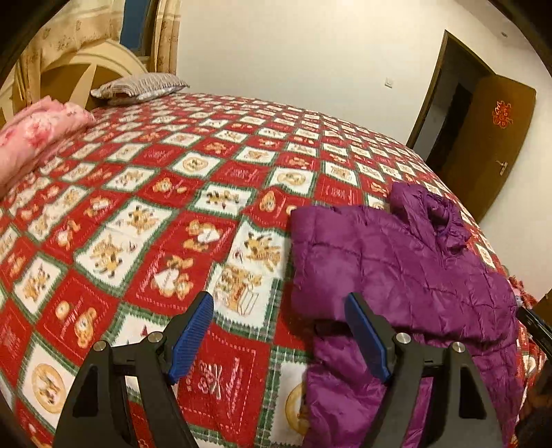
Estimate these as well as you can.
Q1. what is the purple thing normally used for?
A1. it looks like a piece of clothing, so it's normally worn.

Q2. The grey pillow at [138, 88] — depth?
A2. approx. 703 millimeters

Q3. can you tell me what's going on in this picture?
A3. a two-fingered gripper is over a bed with a red, white and green patterned cover, with a purple garment laid out on it, a pillow at the far end and an open door on the right.

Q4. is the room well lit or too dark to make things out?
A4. it's well lit, and things are easy to make out.

